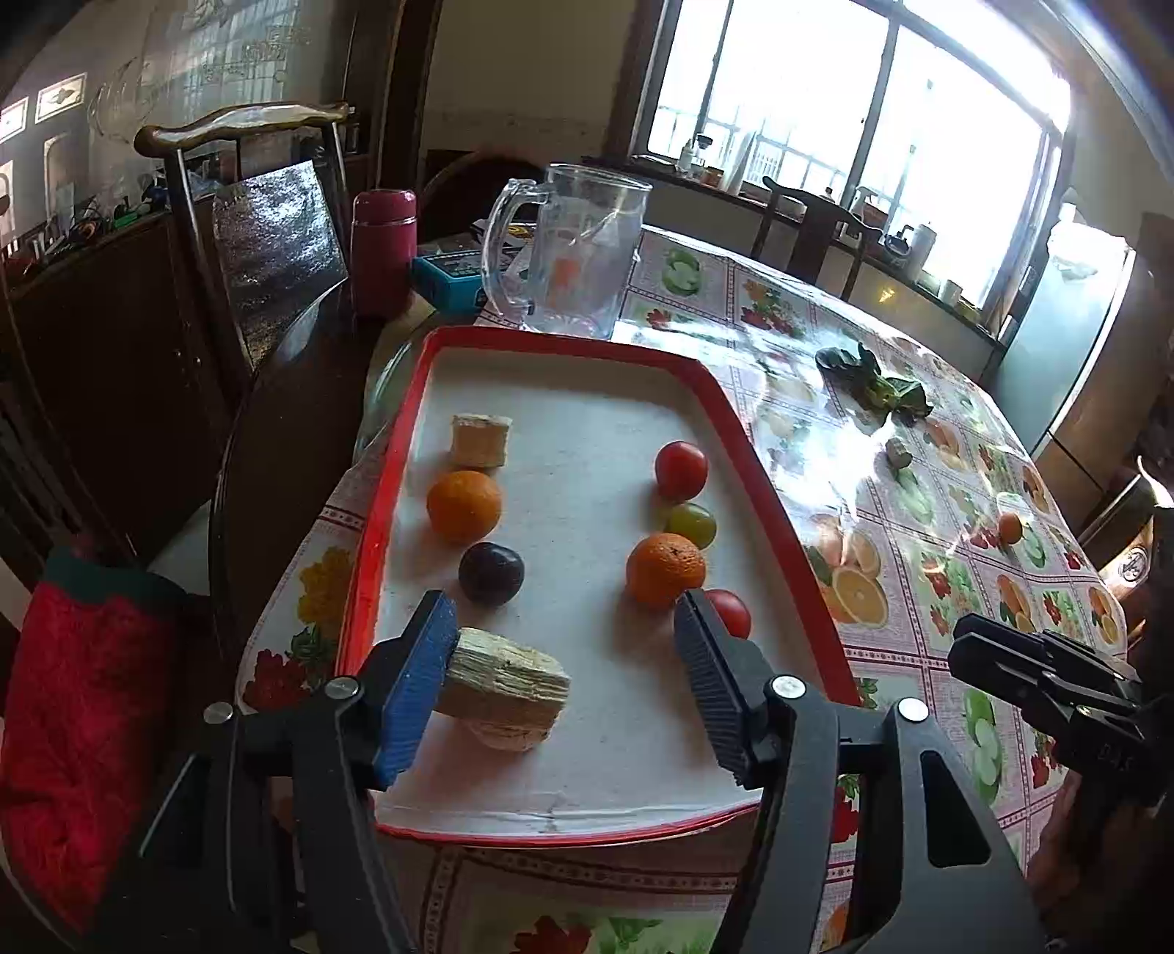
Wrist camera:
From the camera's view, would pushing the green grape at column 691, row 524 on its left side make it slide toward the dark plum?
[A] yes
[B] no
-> B
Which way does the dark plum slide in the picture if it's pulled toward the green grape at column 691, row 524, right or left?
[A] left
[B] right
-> B
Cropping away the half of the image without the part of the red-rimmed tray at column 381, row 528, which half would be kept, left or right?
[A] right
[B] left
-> B
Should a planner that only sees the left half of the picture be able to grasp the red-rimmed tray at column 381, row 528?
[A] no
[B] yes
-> B
